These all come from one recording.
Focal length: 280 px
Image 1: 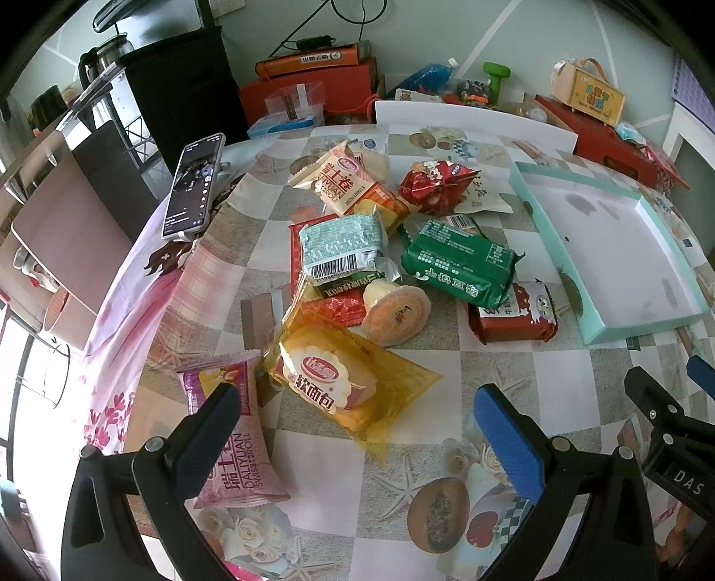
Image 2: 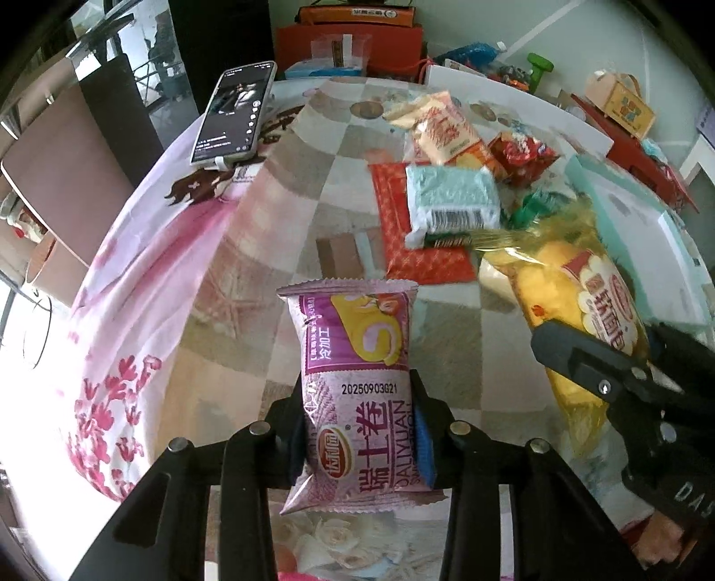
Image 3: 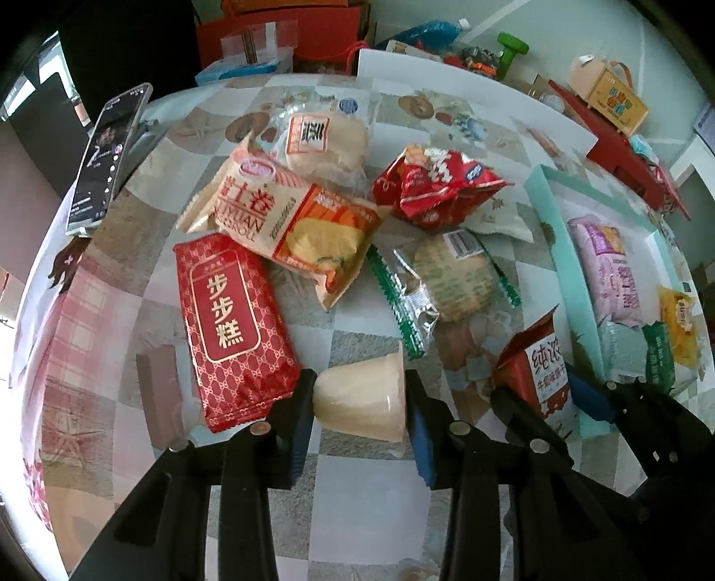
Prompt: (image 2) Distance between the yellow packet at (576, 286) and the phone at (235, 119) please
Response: ~31.6 cm

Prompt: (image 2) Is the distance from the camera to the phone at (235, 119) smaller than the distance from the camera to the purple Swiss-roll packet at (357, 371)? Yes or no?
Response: no

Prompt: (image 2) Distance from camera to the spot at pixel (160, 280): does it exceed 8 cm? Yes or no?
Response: yes

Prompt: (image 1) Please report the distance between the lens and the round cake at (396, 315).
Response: ~17.5 cm

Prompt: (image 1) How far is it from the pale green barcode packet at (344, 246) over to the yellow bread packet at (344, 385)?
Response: ~9.7 cm

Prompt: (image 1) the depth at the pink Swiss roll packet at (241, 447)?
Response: ~13.7 cm

